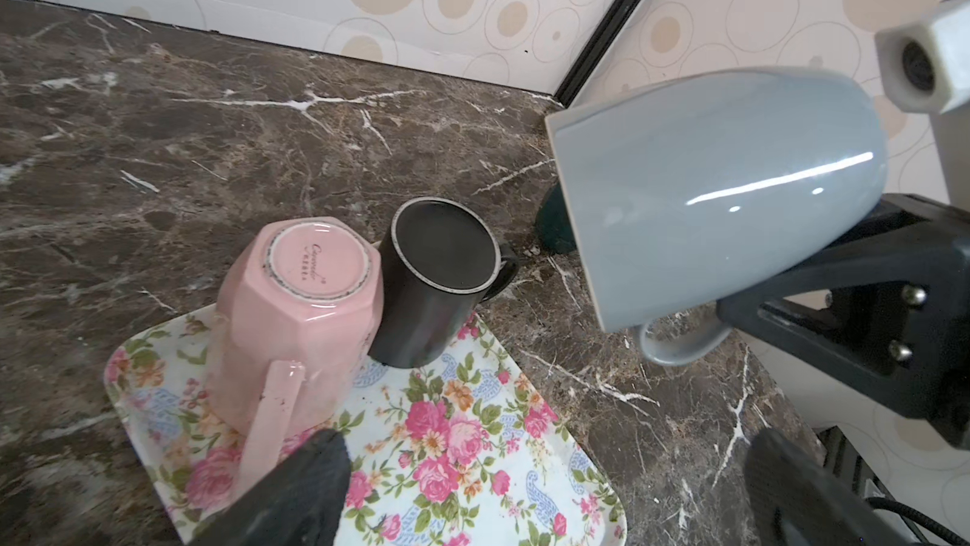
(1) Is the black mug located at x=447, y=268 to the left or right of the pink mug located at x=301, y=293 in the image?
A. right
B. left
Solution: A
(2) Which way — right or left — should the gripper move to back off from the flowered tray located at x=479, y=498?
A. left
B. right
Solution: B
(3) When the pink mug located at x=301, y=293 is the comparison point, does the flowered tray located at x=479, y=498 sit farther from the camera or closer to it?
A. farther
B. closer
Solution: A
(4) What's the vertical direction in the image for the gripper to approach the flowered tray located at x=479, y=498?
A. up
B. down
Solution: B
